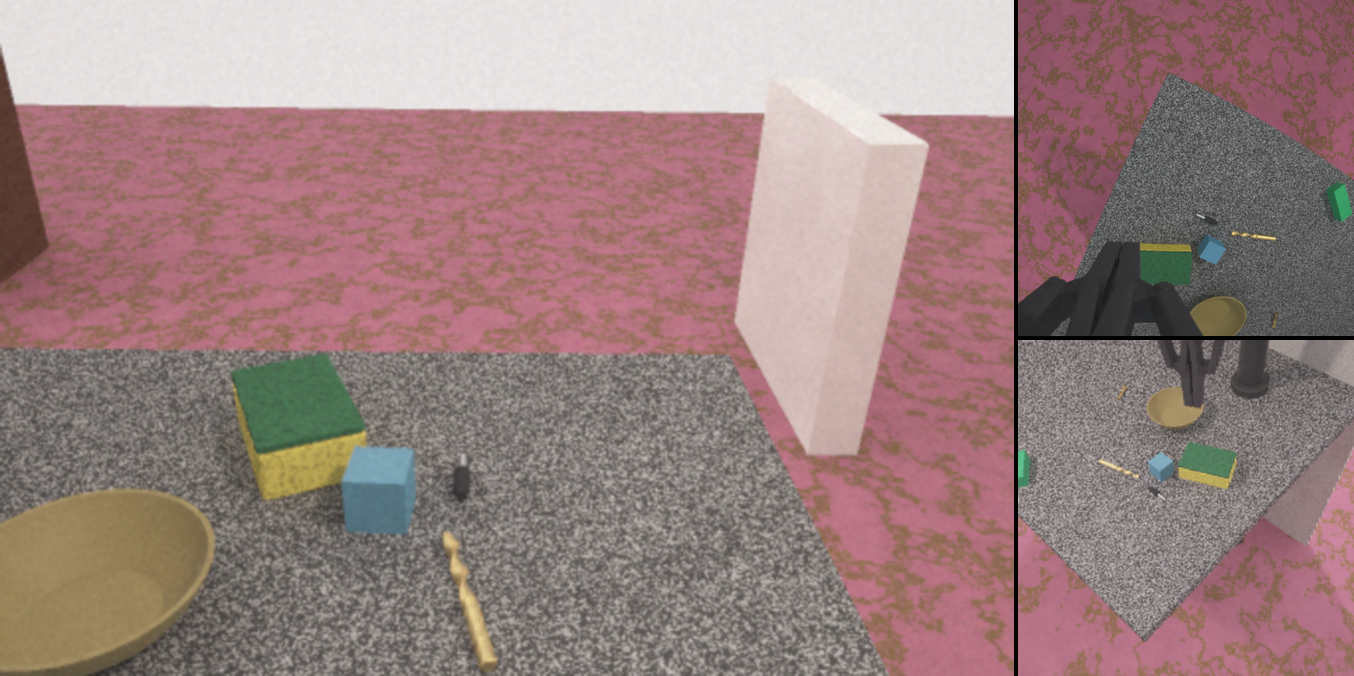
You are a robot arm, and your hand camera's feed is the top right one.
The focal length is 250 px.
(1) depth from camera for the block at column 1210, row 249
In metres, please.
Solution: 0.422 metres
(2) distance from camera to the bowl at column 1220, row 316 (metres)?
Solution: 0.470 metres
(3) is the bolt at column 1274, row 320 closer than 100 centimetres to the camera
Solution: yes
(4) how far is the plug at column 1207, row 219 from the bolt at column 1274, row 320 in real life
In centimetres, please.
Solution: 30.6 centimetres
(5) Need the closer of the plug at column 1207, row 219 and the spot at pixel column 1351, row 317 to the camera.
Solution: the plug at column 1207, row 219
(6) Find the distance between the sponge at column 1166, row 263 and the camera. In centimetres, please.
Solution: 41.1 centimetres
